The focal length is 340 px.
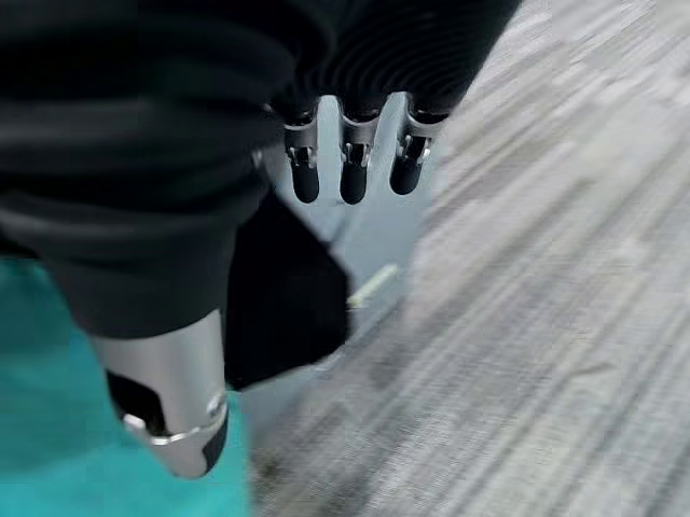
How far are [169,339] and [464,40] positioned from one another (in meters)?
0.083

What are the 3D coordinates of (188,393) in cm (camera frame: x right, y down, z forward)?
(-2.7, 2.3, 6.5)

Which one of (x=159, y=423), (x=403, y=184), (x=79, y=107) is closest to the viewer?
(x=79, y=107)

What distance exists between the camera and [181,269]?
0.169ft

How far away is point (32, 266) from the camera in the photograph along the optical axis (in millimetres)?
115

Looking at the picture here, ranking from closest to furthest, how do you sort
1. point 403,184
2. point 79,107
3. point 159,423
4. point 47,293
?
1. point 79,107
2. point 159,423
3. point 47,293
4. point 403,184

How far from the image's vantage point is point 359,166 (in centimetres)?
16.4

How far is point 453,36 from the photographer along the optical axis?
0.070 metres

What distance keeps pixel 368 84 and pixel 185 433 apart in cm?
8.7

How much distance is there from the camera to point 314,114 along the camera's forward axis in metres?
0.127

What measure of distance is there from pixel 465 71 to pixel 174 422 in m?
0.102

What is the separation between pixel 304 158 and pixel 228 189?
106 millimetres

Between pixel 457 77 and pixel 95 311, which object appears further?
pixel 457 77

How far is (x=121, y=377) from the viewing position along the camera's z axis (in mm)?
61

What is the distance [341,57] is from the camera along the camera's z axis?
67 millimetres

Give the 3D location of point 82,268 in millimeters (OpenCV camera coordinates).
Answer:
(-35, -1, 48)

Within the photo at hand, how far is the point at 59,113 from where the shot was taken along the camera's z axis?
41 millimetres

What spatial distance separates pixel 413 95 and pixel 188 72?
70mm

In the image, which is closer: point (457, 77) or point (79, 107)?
point (79, 107)

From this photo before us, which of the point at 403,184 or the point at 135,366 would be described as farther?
the point at 403,184

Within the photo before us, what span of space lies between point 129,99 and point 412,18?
0.175ft

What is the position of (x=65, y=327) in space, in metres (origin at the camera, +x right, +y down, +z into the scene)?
(-0.092, 0.019, 0.119)

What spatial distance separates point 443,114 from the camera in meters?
0.117
